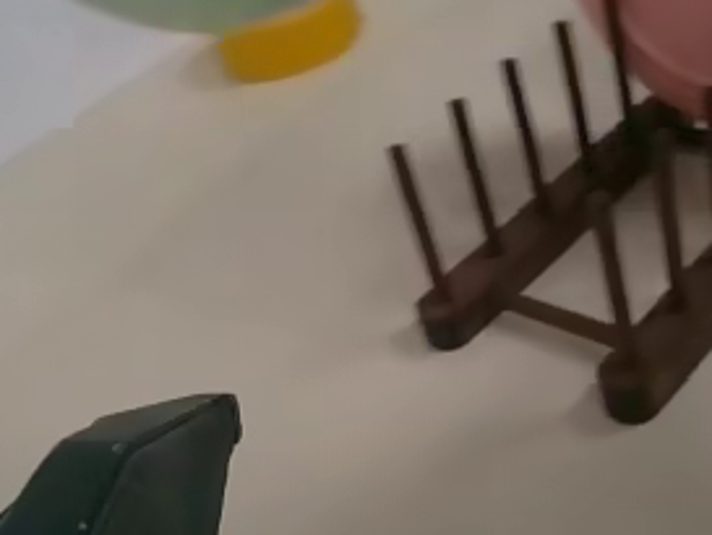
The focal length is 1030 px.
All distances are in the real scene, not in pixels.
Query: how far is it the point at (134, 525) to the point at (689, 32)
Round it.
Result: 40 centimeters
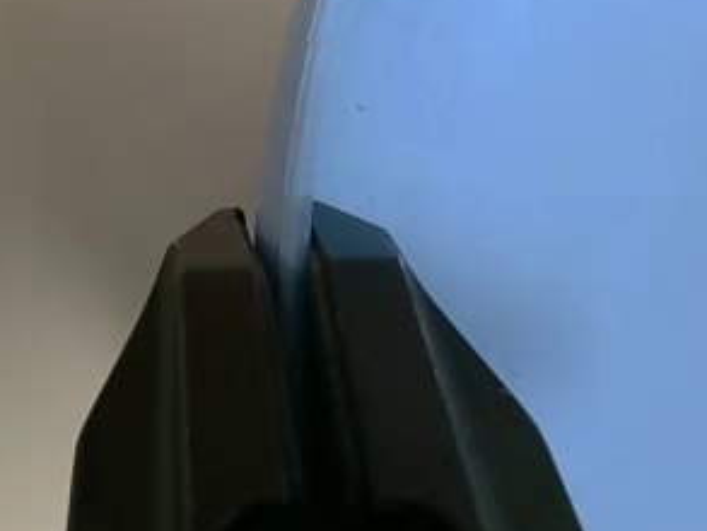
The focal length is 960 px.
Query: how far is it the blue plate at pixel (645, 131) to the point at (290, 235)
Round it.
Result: 9 centimeters
